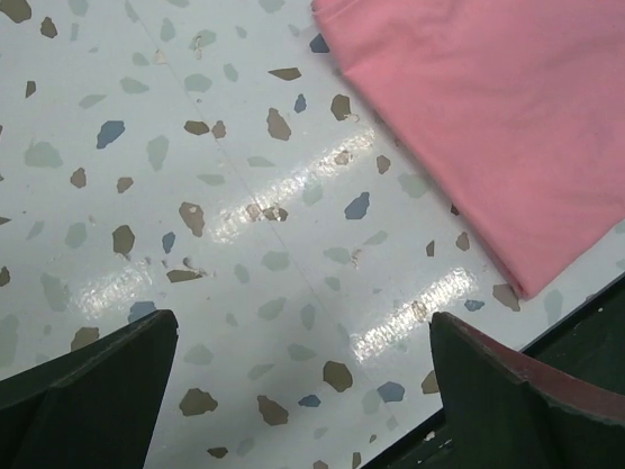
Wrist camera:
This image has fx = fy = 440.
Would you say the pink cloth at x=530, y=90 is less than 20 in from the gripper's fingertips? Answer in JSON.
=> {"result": true}
